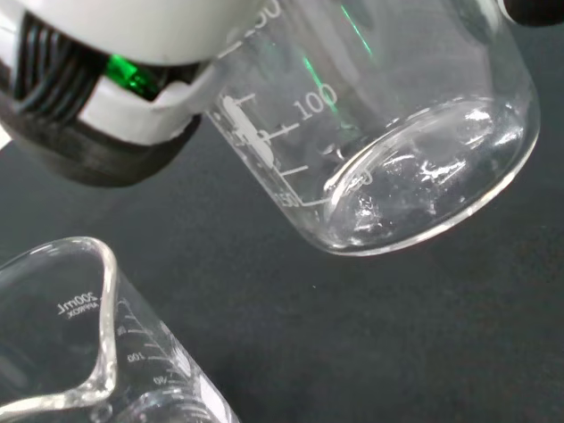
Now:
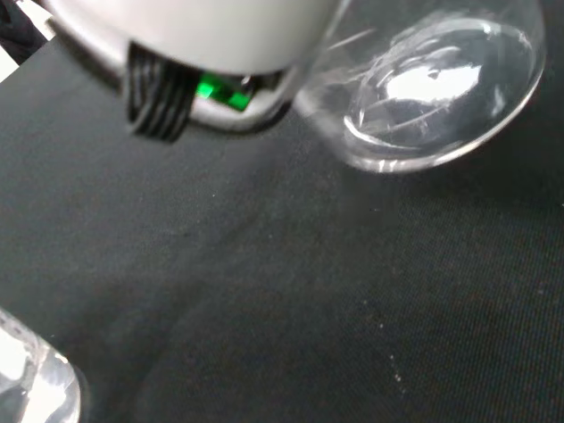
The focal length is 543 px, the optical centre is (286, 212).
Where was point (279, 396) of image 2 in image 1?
out of view
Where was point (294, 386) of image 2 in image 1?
out of view
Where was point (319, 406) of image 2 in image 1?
out of view
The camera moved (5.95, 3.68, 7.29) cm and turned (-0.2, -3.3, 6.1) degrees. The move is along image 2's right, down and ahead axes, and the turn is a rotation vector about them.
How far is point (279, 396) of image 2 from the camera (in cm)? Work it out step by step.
Same point in image 1: out of view, so can't triangulate
Estimated depth ≈ 11.9 cm
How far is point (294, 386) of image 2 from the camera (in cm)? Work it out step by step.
Same point in image 1: out of view, so can't triangulate
Estimated depth ≈ 11.9 cm
